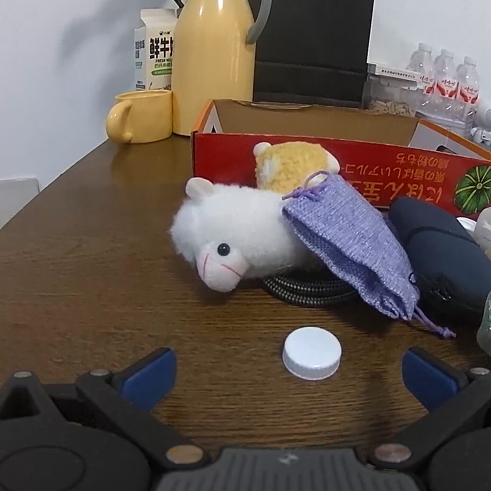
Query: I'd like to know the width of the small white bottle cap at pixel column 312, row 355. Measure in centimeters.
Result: 2.9 cm.
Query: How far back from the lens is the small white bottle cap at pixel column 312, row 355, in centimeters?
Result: 17.0 cm.
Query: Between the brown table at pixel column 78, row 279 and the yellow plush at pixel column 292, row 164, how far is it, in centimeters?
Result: 16.8 cm.
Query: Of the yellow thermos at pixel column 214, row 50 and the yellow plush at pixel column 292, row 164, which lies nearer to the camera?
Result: The yellow plush.
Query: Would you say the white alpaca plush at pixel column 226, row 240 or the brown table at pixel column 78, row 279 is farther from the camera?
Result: The brown table.
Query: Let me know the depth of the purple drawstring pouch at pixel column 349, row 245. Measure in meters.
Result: 0.183 m.
